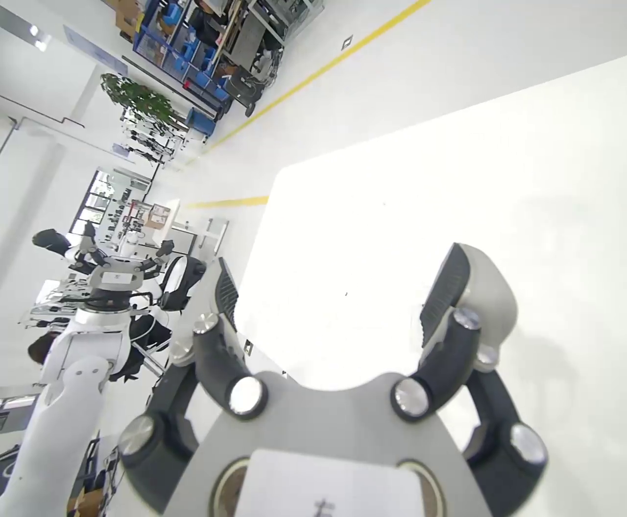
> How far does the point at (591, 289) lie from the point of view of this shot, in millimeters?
238 mm
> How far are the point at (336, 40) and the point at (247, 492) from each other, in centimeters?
319.7 cm
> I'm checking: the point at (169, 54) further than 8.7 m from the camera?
no
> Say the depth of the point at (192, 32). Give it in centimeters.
379.7 cm
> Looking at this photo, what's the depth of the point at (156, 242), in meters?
2.691 m
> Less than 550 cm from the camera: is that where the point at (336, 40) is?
yes
